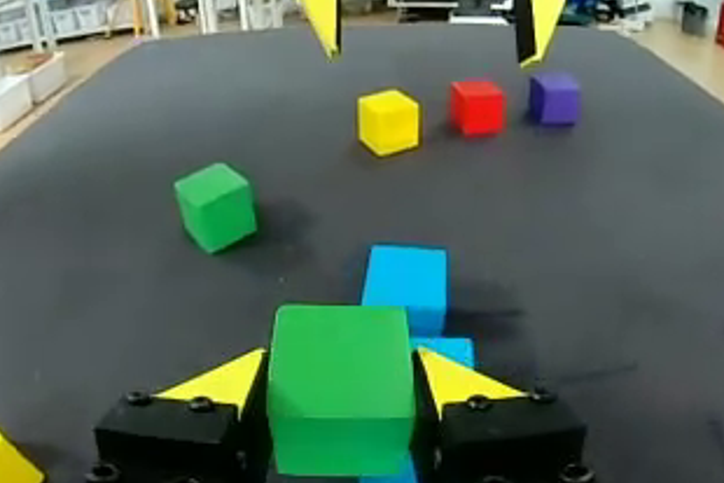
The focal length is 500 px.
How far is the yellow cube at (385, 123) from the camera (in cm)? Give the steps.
Physical size ~ 4.0 cm
Edges: (358, 123), (419, 123)
Size in pixels = 419 - 358 = 61 px
Distance from the camera = focal length * physical size / size in pixels = 500 * 4.0 / 61 = 32.8 cm
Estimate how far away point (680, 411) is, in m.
0.141
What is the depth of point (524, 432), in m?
0.063
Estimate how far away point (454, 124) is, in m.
0.356
